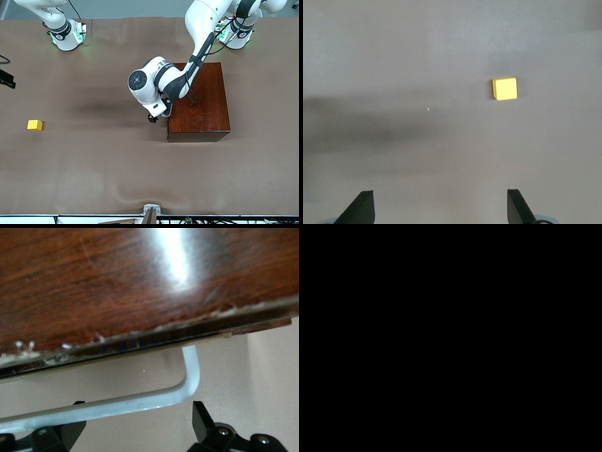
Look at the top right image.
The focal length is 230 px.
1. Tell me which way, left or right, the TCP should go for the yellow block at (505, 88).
right
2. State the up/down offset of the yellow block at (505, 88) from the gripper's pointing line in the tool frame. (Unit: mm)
up by 73
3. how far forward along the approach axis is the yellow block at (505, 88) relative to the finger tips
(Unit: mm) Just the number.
393
